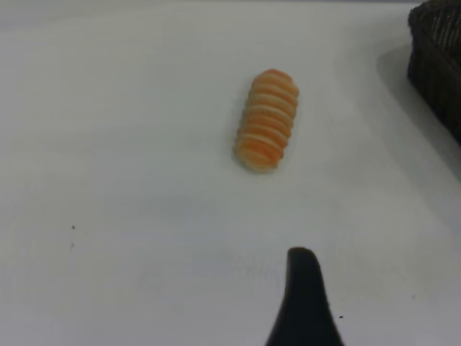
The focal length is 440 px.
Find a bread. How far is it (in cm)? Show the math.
Location: (267, 119)
Endpoints: (242, 114), (292, 128)
Size in the image = sqrt((292 - 242)^2 + (128 - 114)^2) = 52 px
Actual size: about 6.4 cm
Depth = focal length * actual size / size in the image = 440 * 6.4 / 52 = 54.2 cm
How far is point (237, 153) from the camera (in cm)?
52.6
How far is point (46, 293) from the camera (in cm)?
44.0
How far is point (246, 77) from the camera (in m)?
0.606
